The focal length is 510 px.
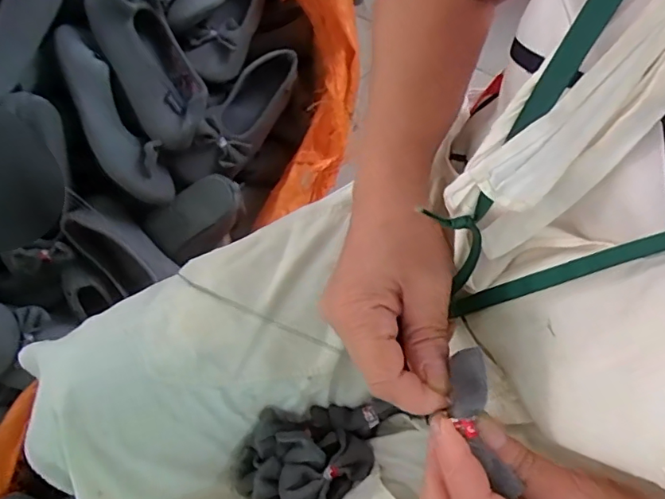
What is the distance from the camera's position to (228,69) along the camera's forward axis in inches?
28.48

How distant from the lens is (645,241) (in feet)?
0.63

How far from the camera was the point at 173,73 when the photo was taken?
690 millimetres

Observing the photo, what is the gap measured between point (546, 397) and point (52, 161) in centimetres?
62.4

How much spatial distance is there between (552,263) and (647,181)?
0.06 meters

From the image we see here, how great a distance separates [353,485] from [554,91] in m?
0.31

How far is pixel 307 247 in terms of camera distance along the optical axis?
0.39m

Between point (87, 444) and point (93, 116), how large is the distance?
0.44 metres

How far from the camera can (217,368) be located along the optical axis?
0.36m

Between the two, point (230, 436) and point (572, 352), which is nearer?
point (572, 352)

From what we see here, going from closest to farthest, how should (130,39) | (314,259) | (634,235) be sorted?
(634,235)
(314,259)
(130,39)

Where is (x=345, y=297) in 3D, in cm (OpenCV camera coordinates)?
(0.7, 2.4, 26.4)

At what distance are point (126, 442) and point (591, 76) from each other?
355 millimetres

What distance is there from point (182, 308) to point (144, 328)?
0.03 metres

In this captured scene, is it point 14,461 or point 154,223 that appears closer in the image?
point 14,461

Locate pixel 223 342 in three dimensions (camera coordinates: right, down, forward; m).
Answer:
(-0.076, 0.065, 0.356)

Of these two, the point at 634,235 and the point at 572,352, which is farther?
the point at 572,352

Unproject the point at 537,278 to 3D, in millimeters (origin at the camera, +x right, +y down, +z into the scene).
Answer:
(97, 14, 243)

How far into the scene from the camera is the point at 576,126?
0.19 metres

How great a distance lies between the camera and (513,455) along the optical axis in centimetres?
24.4

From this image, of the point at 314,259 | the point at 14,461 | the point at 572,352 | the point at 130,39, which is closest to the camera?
the point at 572,352

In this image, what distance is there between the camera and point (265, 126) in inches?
28.83

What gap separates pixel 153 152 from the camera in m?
0.63
